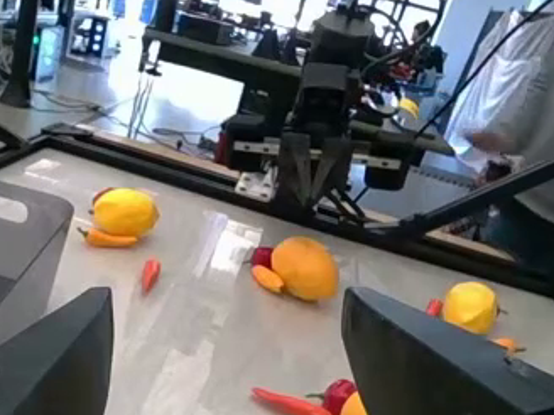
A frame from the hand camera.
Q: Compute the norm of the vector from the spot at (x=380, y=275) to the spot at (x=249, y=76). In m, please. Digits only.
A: 0.798
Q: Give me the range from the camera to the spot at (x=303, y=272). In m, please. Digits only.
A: 0.541
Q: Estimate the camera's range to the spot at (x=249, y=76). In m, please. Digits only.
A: 1.345
